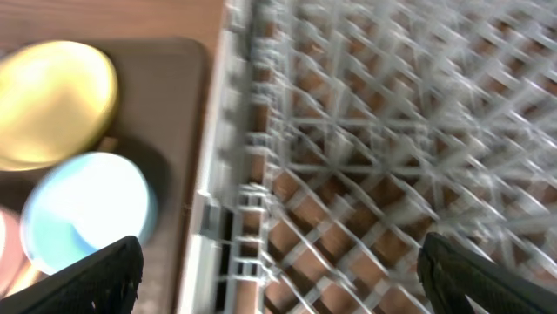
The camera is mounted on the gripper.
**Question:** Does the rack at column 392, row 131 lie left or right of the jaws?
**Answer:** Right.

**Question:** how far forward must the claw go to be level with the rack at column 392, row 131
**Answer:** 228 mm.

